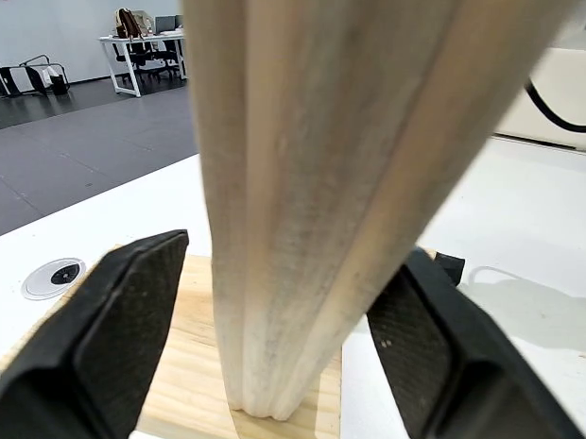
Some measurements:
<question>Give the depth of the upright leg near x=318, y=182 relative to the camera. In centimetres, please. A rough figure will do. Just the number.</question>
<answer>5</answer>
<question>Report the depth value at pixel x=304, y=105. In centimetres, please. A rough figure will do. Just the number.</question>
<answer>4</answer>
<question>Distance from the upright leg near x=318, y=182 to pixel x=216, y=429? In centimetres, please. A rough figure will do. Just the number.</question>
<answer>16</answer>
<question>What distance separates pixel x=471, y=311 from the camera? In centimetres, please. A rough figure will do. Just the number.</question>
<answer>6</answer>
